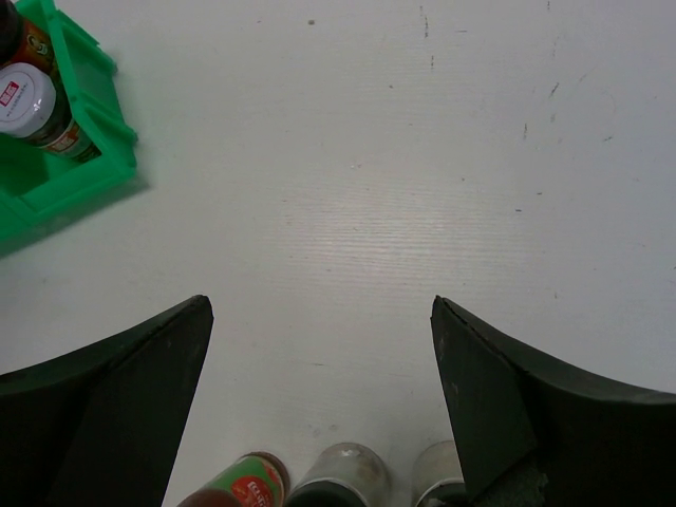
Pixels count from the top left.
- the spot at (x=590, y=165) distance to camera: 13.1 in
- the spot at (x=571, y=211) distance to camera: 13.0 in
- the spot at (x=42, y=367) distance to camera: 3.3 in
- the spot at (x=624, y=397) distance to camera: 2.4 in
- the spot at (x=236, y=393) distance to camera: 14.3 in
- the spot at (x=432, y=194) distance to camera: 14.0 in
